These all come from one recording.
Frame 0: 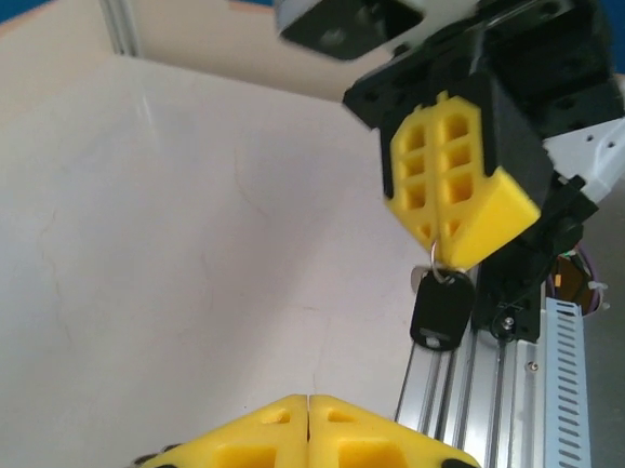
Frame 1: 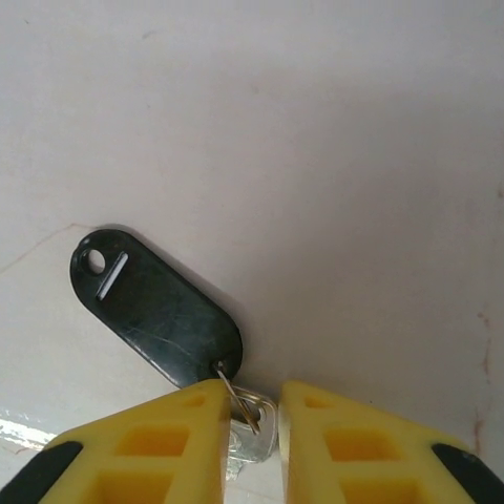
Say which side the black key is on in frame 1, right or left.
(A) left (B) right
(A)
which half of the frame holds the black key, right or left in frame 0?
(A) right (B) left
(A)
